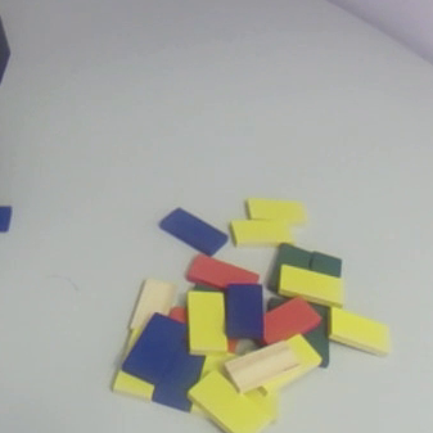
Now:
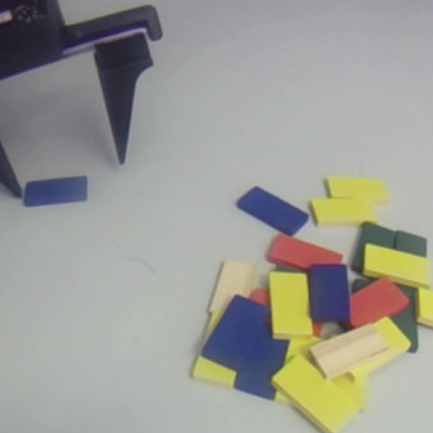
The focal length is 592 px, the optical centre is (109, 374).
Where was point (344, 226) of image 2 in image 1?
[262, 247]
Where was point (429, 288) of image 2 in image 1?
[342, 307]
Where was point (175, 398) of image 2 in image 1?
[97, 410]
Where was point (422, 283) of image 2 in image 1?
[335, 302]
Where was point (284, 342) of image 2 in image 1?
[200, 357]
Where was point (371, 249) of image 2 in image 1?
[287, 270]
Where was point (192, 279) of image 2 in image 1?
[114, 297]
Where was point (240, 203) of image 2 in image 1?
[163, 224]
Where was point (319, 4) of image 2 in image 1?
[251, 27]
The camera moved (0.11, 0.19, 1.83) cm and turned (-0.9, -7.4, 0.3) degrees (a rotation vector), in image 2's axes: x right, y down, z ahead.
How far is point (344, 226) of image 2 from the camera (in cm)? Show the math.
In image 1: (262, 247)
Lens distortion: too large to triangulate
Depth by eye ~ 34.4 cm
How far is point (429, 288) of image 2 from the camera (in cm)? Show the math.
In image 1: (342, 307)
Lens distortion: too large to triangulate
Depth by eye ~ 31.2 cm
